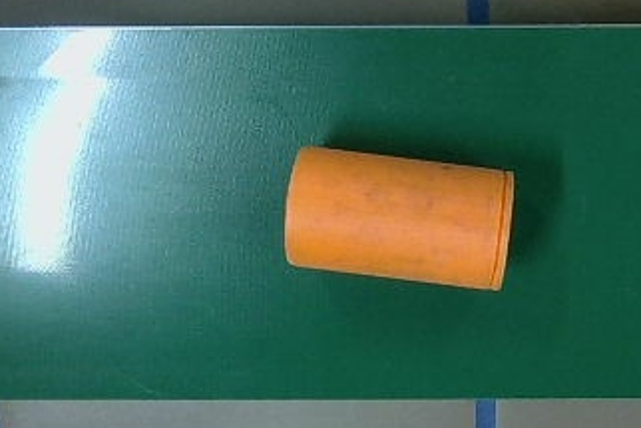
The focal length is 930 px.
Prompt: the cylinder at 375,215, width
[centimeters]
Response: Approx. 4.4 cm.

